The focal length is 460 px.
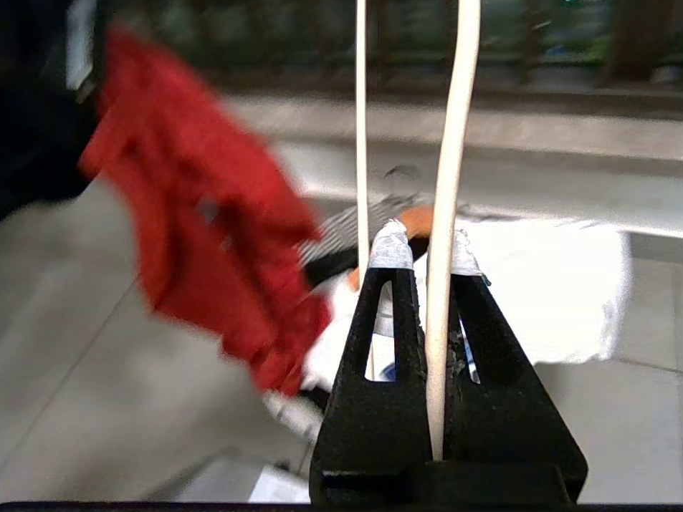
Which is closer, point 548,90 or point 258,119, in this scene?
point 548,90

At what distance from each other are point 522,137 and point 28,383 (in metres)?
1.28

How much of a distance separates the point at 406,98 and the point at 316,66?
19.3 cm

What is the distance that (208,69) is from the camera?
40.18 inches

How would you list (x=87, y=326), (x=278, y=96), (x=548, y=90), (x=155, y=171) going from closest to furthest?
(x=155, y=171) < (x=548, y=90) < (x=278, y=96) < (x=87, y=326)

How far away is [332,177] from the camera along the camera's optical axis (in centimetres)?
106.3

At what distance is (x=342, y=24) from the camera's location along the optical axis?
2.794 ft

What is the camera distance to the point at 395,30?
810 mm

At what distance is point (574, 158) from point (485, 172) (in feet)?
0.53

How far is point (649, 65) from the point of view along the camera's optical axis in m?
0.70

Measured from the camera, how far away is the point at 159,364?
1102 millimetres

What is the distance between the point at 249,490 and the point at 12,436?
2.769 feet

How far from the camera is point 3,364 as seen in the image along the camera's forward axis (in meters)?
1.27

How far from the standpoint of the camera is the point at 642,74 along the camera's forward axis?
71.0cm

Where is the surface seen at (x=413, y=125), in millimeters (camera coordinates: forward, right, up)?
(866, 136, 245)

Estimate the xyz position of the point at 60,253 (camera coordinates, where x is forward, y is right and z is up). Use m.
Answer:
(1.496, -0.866, 0.006)

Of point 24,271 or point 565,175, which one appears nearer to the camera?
point 565,175

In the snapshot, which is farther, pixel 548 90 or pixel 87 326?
pixel 87 326

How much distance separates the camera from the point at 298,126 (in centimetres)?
94.8

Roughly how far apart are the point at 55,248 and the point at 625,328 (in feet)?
5.25

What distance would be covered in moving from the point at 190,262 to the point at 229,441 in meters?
0.63

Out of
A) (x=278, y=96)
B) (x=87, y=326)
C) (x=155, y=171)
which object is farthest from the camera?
(x=87, y=326)

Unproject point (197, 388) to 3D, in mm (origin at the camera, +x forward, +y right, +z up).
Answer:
(1026, -310, -288)
